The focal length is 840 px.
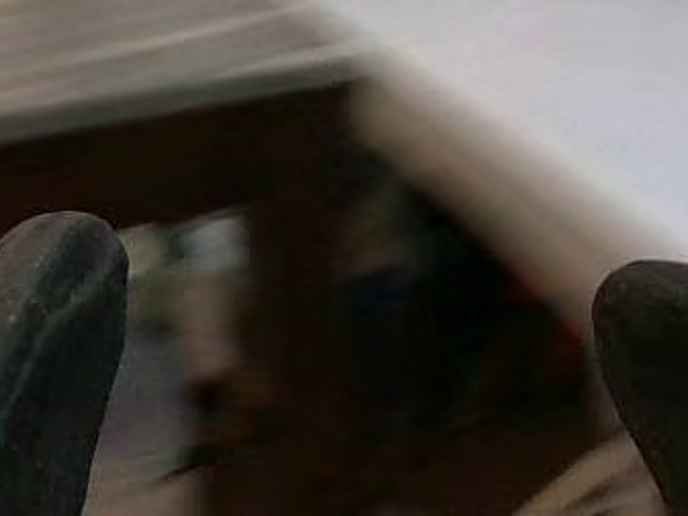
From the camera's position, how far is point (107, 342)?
92mm

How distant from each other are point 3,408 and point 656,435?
2.61 inches

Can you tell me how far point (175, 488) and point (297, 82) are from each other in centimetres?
57.1

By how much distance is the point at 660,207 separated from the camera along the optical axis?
31.9 centimetres

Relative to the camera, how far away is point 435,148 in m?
0.41

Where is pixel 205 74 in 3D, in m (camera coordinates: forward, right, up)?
(0.442, -0.074, 0.098)

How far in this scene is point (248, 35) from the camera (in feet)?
1.64

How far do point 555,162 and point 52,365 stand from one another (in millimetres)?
310

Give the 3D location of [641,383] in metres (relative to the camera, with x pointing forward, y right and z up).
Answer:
(0.095, 0.033, -0.014)

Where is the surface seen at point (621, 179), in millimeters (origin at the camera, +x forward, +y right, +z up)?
(341, 112, 32)

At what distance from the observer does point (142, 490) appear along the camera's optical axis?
86.7 cm

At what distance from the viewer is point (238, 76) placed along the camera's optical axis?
44.0cm

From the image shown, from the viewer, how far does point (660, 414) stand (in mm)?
91

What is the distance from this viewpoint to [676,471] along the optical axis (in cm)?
8.7

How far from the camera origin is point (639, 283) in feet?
0.32

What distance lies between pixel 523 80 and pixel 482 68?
3.2 centimetres
